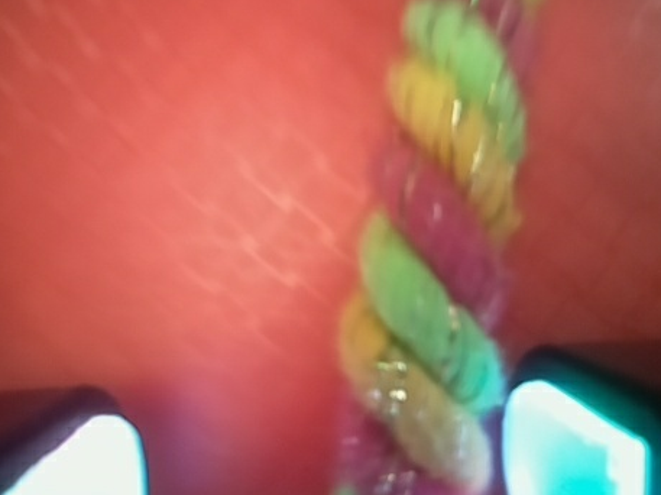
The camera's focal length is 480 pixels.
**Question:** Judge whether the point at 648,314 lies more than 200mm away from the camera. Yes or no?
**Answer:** No

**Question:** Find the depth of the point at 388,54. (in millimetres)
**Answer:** 81

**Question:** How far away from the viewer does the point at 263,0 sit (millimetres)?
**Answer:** 82

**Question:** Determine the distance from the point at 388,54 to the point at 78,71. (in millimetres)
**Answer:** 55

